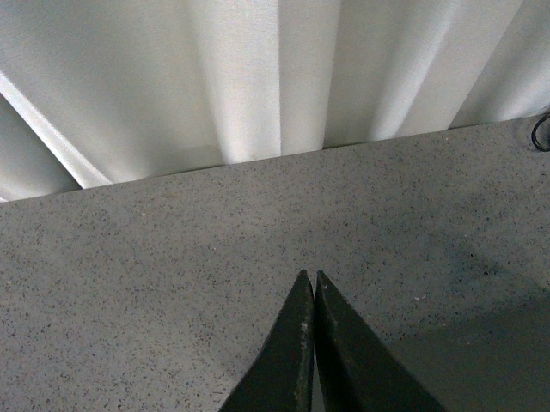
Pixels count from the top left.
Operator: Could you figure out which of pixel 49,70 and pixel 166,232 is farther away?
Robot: When pixel 49,70 and pixel 166,232 are compared by camera distance, the farther is pixel 166,232.
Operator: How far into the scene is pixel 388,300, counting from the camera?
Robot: Along the camera's viewing axis, pixel 388,300 is 0.313 meters out.
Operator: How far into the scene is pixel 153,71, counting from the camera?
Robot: Along the camera's viewing axis, pixel 153,71 is 0.304 meters out.
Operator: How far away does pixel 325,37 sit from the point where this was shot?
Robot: The estimated depth of pixel 325,37 from the camera is 0.265 meters.
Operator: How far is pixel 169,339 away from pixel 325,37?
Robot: Measured in 3D, the distance from pixel 169,339 to pixel 325,37 is 0.282 meters.
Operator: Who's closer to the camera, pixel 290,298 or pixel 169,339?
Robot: Comparing pixel 290,298 and pixel 169,339, the smaller distance from the camera belongs to pixel 290,298.
